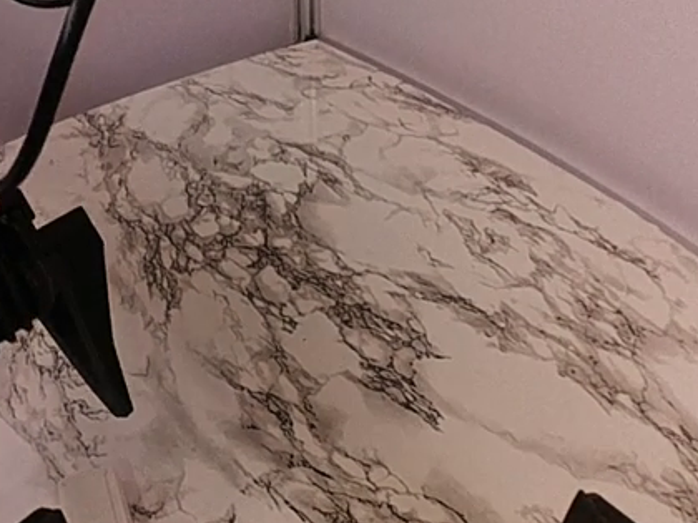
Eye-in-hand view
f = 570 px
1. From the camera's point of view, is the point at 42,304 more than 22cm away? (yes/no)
No.
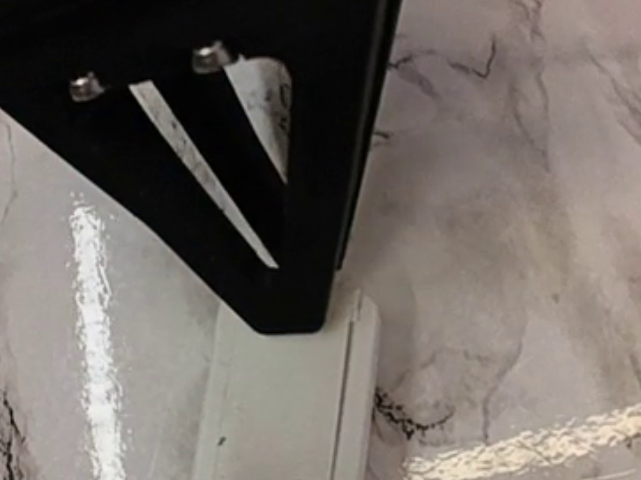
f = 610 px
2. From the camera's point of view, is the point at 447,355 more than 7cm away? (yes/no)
Yes.
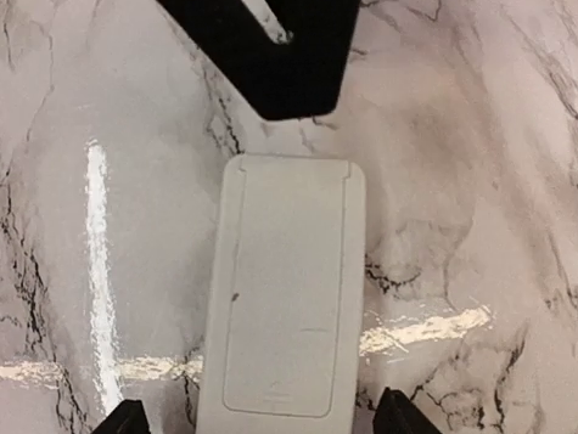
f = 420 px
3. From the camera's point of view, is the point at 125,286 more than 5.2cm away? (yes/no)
Yes.
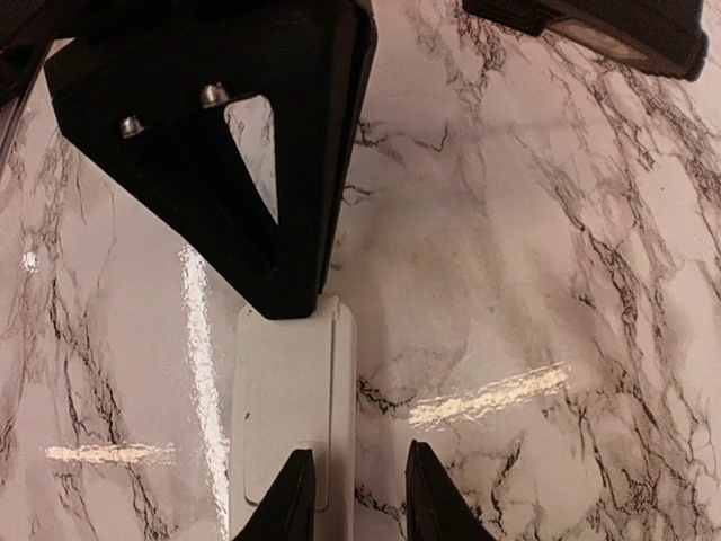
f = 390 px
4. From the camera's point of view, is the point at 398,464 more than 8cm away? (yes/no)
Yes.
